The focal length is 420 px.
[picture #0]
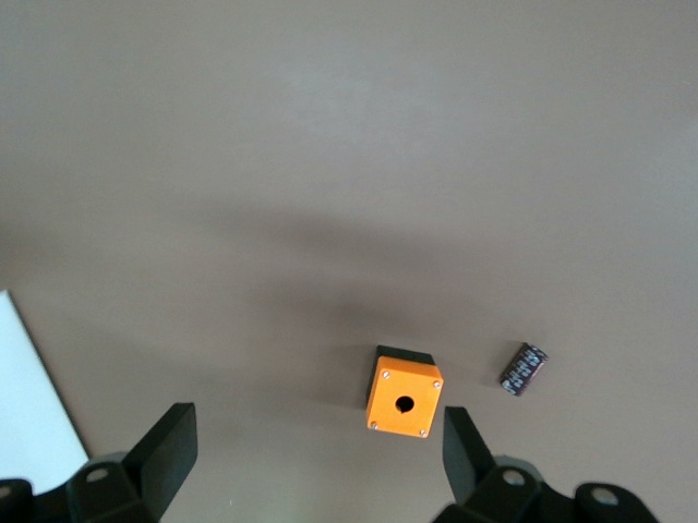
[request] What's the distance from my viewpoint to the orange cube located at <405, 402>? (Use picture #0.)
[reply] Approximately 49.0 centimeters.
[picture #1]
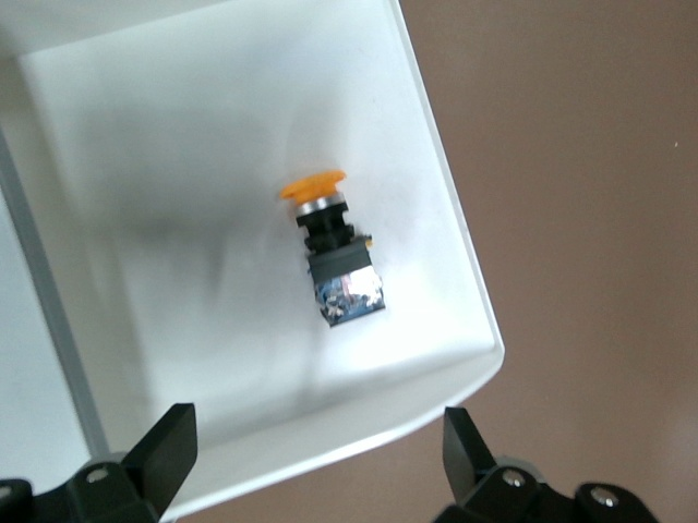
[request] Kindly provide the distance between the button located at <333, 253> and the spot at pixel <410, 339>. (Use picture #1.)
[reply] Approximately 7.4 centimeters.
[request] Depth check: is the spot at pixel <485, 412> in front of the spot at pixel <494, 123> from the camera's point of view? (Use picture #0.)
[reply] No.
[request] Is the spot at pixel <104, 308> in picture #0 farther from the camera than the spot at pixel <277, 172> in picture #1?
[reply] Yes.
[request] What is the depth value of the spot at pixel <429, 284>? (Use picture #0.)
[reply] Approximately 50.4 centimeters.
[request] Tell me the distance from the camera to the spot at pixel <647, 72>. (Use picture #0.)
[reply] Approximately 44.7 centimeters.
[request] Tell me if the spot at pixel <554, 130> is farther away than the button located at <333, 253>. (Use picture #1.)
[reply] Yes.
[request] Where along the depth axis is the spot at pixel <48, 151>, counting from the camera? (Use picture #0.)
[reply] Approximately 46.3 centimeters.
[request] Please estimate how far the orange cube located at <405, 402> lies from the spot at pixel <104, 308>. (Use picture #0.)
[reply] Approximately 37.8 centimeters.
